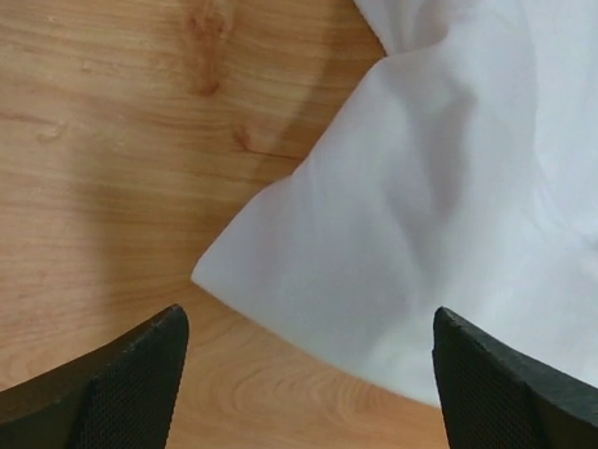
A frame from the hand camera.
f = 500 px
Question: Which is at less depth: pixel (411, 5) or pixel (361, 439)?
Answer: Pixel (411, 5)

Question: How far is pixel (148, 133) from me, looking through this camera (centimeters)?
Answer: ~16.4 cm

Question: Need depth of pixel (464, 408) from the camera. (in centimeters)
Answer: ~11.5 cm

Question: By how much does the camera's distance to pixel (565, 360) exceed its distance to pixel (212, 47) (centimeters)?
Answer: ~3.4 cm

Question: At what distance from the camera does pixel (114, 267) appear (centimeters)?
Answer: ~16.9 cm

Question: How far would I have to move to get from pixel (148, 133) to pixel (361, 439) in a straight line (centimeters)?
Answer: ~14.6 cm

